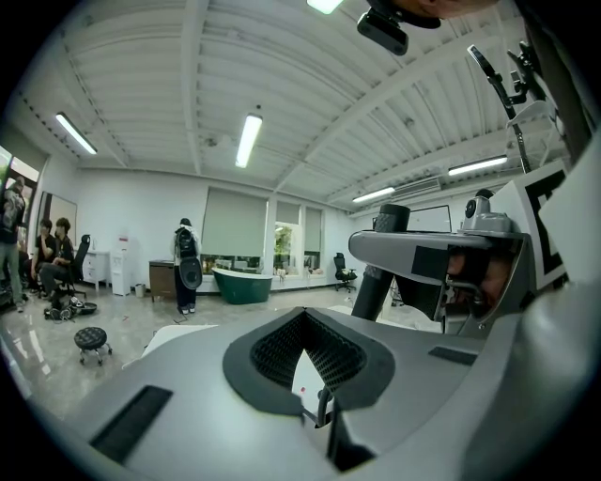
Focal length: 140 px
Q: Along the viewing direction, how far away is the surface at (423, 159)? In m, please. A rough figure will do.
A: 1.97 m.
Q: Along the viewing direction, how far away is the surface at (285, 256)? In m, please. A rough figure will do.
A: 4.01 m.
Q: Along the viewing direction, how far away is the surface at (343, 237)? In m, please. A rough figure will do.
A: 5.07 m.
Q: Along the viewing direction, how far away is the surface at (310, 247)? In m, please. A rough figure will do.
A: 4.43 m.
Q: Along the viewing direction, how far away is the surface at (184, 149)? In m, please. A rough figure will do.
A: 1.98 m.
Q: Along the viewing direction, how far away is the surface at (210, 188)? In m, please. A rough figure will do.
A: 3.01 m.
